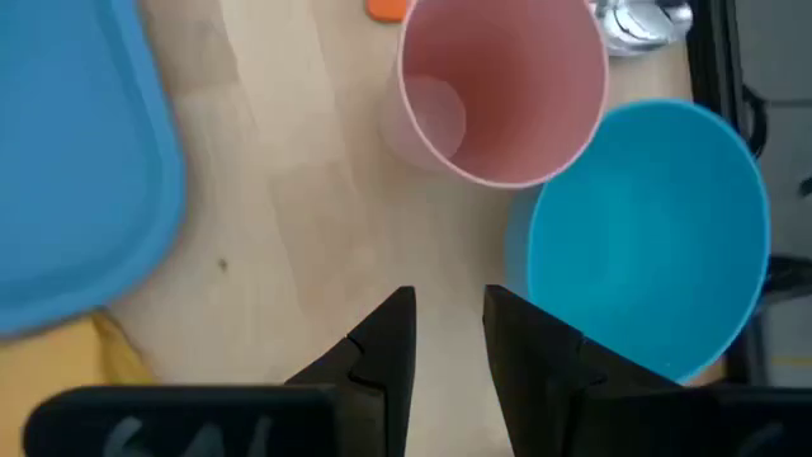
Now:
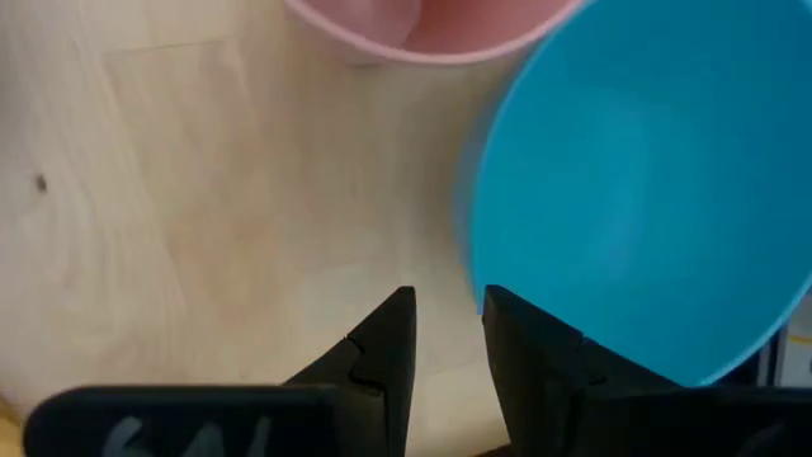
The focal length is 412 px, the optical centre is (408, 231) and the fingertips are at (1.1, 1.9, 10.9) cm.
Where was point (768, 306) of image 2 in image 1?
[726, 319]
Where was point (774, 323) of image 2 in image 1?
[734, 331]
